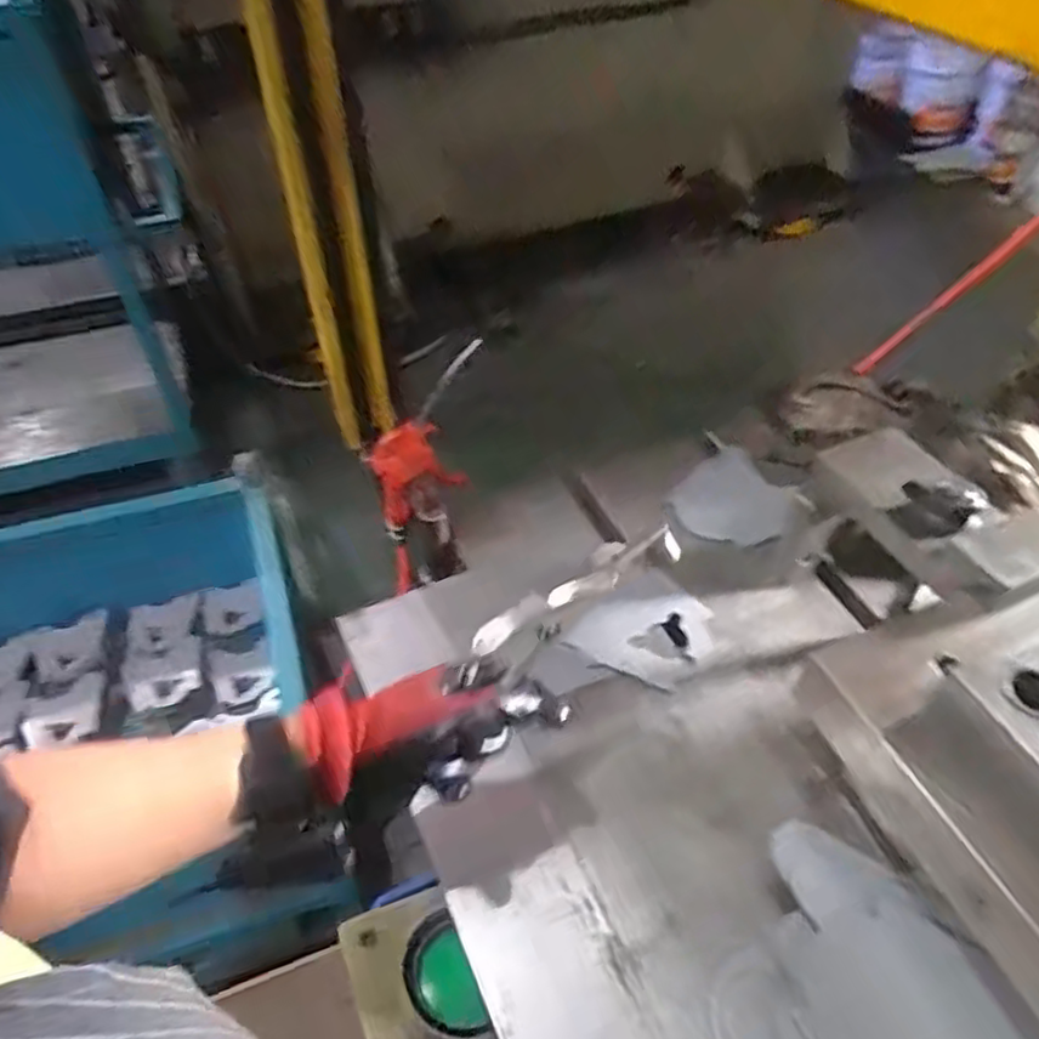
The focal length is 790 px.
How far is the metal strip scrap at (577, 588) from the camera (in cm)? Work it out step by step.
Endpoints: (471, 642), (672, 535)
True size ≈ 15.1 cm
Size in pixels = √((672 - 471)² + (642 - 535)²) = 228 px
Depth = focal length × true size / size in pixels = 790 × 15.1 / 228 = 52.3 cm
